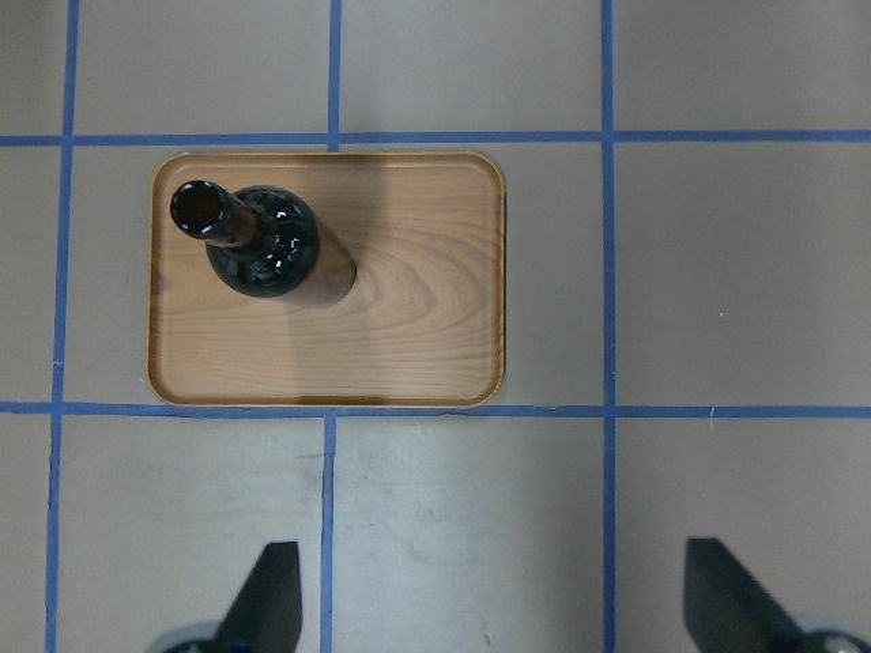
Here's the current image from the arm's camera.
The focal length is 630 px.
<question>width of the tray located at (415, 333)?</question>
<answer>Around 9 inches, I'd say.</answer>
